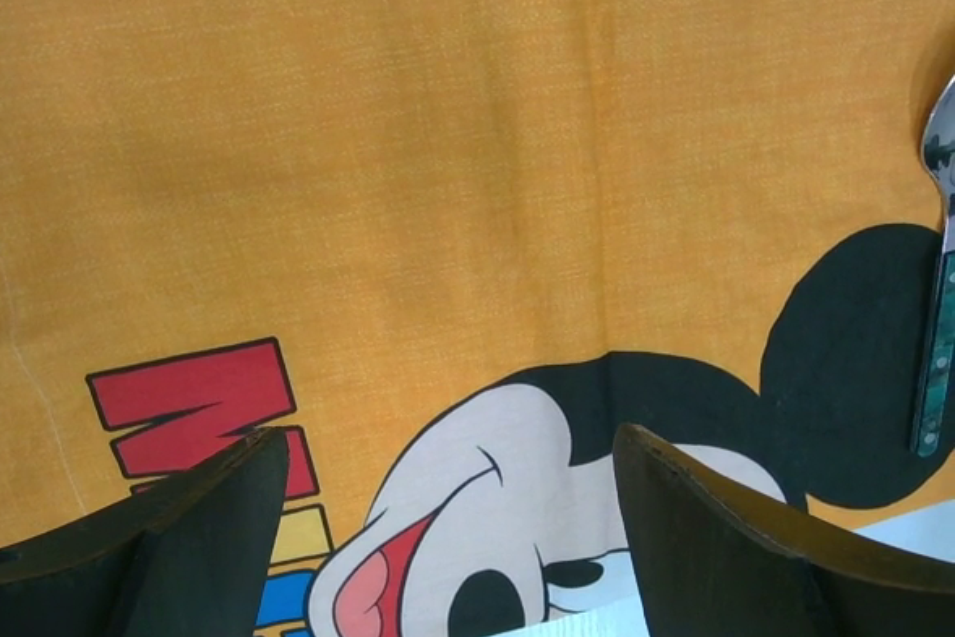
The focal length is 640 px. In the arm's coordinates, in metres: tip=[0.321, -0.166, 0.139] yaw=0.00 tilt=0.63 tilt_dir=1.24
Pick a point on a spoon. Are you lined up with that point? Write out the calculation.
Spoon: at (925, 423)
Spot straight below the gripper: (385, 328)
Gap right in the picture ≈ 0.288 m
Gap up in the picture ≈ -0.068 m
Picture right, in the arm's axes = (cos(yaw), sin(yaw)) = (cos(0.00), sin(0.00)) = (1.000, 0.000)
Picture up, in the arm's axes = (-sin(yaw), cos(yaw)) = (0.000, 1.000)
Move = gap right × picture right + gap up × picture up = 0.288 × (1.000, 0.000) + (-0.068) × (0.000, 1.000) = (0.288, -0.068) m
Target = tip + move = (0.321, -0.166) + (0.288, -0.068) = (0.609, -0.234) m
Distance to move = √(0.288² + (-0.068)²) = 0.296 m
Lined up (within 0.02 m)? 0.296 ≥ 0.02, so no
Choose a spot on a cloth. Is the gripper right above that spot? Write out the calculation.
Cloth: at (409, 218)
Spot straight below the gripper: (385, 328)
Gap right in the picture ≈ 0.010 m
Gap up in the picture ≈ 0.045 m
Picture right, in the arm's axes = (cos(yaw), sin(yaw)) = (cos(0.00), sin(0.00)) = (1.000, 0.000)
Picture up, in the arm's axes = (-sin(yaw), cos(yaw)) = (0.000, 1.000)
Move = gap right × picture right + gap up × picture up = 0.010 × (1.000, 0.000) + 0.045 × (0.000, 1.000) = (0.010, 0.045) m
Target = tip + move = (0.321, -0.166) + (0.010, 0.045) = (0.331, -0.121) m
Distance to move = √(0.010² + 0.045²) = 0.046 m
Lined up (within 0.02 m)? 0.046 ≥ 0.02, so no
